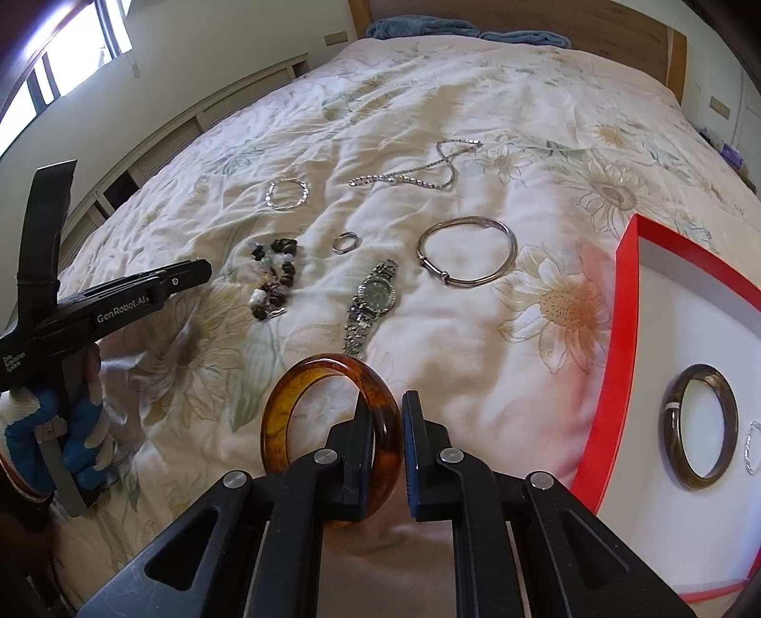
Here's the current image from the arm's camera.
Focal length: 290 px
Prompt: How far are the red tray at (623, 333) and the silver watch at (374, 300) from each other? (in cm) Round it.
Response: 15 cm

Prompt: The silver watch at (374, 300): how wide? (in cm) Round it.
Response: 2 cm

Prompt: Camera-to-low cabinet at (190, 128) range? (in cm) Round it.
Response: 98 cm

